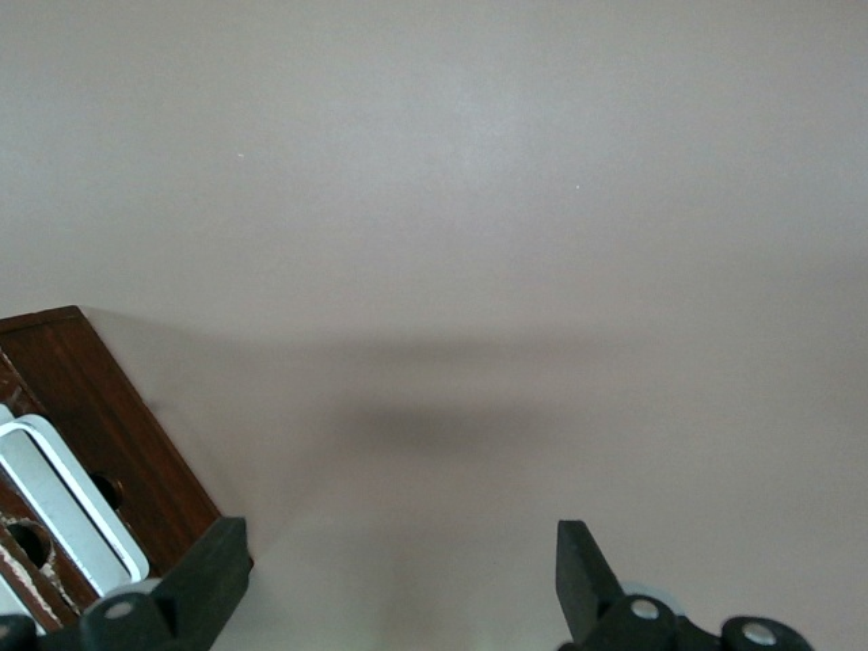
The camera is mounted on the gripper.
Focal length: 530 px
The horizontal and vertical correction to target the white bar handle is 29.1 centimeters left and 13.0 centimeters down.
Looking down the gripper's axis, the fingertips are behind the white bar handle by 25.1 centimeters.
